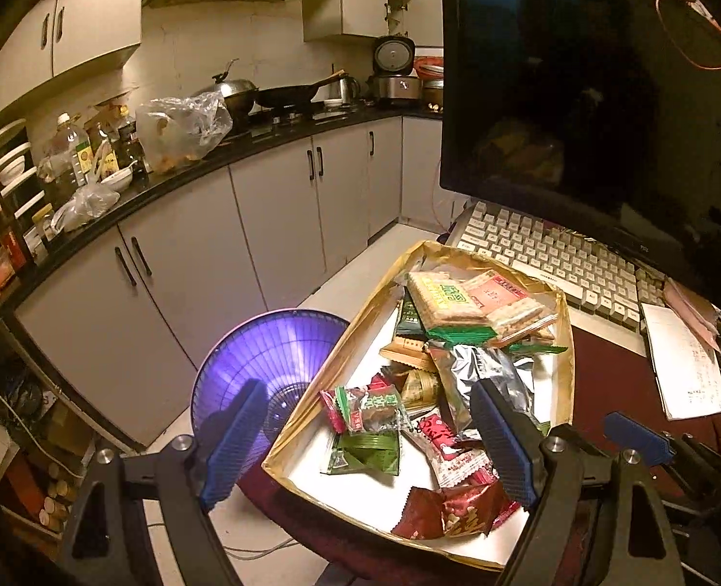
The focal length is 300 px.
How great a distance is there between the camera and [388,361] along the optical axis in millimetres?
260

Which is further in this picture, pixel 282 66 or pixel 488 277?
pixel 282 66

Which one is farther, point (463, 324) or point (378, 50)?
point (378, 50)

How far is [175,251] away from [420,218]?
1.43 meters

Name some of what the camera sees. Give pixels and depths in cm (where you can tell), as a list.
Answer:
- purple fan (268,358): 51.1 cm
- dark monitor (589,105)
- dark red packet (452,510): 12.9 cm
- small green-and-red candy packet (371,406): 17.6 cm
- gold-rimmed tray (567,343): 22.4 cm

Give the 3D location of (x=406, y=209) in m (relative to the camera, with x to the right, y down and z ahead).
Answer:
(0.284, -0.521, 1.795)

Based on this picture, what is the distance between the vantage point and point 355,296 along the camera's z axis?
139.5cm

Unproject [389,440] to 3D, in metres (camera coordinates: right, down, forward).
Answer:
(0.018, 0.094, 0.175)

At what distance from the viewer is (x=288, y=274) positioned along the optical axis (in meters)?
1.20

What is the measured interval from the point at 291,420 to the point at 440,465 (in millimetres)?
101

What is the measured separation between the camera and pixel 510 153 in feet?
1.15

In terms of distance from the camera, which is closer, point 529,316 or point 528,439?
point 528,439

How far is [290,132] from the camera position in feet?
3.00

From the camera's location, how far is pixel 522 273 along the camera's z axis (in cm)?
30.4

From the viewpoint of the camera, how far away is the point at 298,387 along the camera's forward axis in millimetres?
537

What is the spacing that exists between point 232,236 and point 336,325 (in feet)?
1.77

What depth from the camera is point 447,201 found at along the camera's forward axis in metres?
1.63

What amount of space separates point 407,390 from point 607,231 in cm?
39.5
